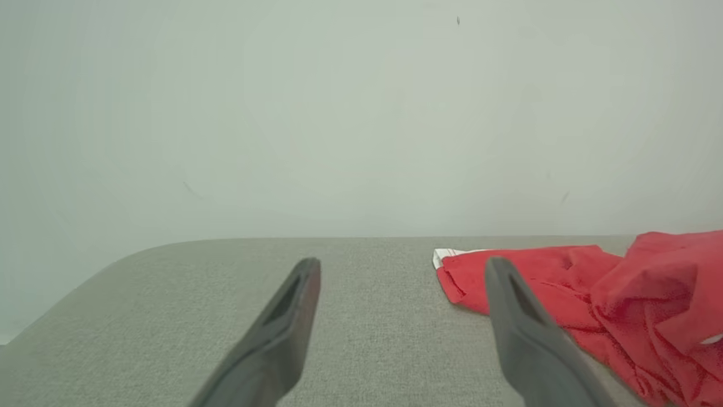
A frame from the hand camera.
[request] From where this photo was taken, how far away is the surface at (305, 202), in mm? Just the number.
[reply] 649
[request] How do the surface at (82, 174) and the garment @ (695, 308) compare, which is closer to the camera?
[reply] garment @ (695, 308)
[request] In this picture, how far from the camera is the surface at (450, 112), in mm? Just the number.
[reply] 598
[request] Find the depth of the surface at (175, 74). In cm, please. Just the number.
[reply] 60.7
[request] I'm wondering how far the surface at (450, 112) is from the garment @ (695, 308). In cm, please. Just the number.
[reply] 45.1
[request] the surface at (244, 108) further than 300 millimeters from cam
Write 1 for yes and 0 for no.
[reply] 1
